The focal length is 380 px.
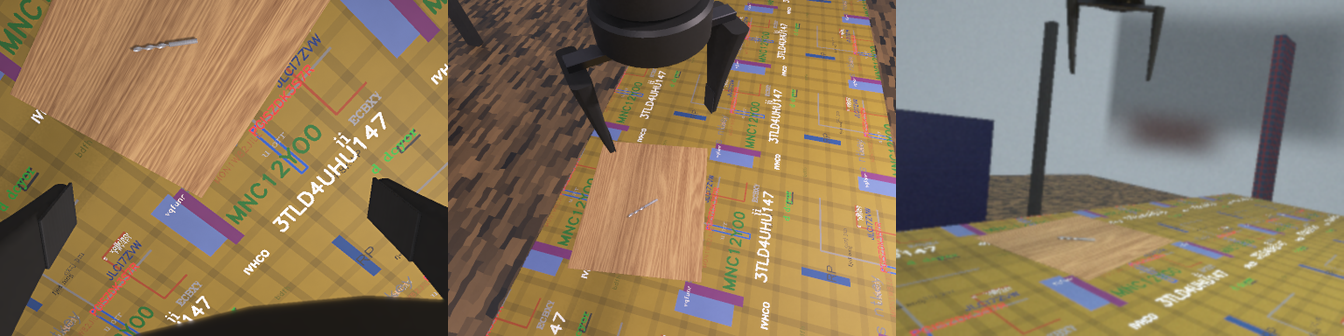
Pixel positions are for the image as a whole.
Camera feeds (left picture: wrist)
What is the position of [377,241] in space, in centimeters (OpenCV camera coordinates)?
(17.2, 8.3, 44.6)

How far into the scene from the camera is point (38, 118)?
1.189 ft

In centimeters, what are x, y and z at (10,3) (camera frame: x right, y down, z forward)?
(-18.8, -14.6, 32.8)

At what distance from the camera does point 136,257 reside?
0.421 metres

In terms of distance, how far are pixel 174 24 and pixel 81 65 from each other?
9.4 cm

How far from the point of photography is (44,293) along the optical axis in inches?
16.67

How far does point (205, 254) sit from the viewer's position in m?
0.429

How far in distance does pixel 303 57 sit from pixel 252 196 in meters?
0.149

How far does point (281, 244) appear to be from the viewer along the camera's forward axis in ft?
1.426

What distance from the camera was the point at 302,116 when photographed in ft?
1.279

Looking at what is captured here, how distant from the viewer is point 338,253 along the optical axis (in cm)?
44.6

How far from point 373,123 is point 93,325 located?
38.6 centimetres

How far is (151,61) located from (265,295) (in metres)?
0.292

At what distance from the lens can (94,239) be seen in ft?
1.341

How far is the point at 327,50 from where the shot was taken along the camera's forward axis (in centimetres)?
37.2

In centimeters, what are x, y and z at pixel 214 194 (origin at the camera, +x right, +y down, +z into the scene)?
(-1.0, 2.8, 40.7)
